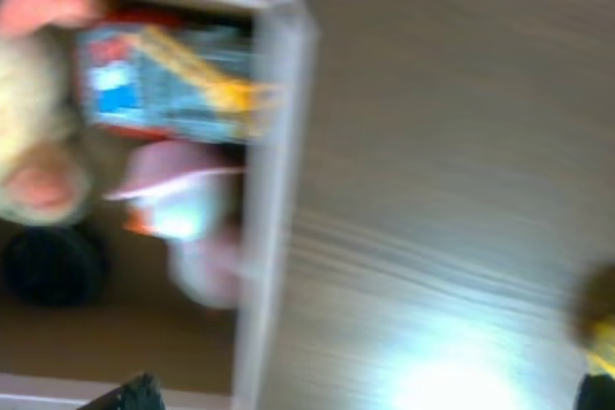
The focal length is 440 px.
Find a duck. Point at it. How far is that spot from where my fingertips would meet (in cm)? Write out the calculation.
Where the fingertips would meet: pixel (373, 400), depth ≈ 9.5 cm
Duck: pixel (176, 190), depth ≈ 22.3 cm
Forward = object depth - fingertip depth = 22.3 - 9.5 = 12.8 cm
Right of the fingertips ≈ -10.1 cm
Down from the fingertips ≈ -6.1 cm
Straight-line distance = sqrt(forward^2 + right^2 + down^2) = sqrt(12.8^2 + (-10.1)^2 + (-6.1)^2) = 17.4 cm
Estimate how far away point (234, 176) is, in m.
0.245
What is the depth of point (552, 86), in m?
0.279
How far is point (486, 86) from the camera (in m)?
0.277
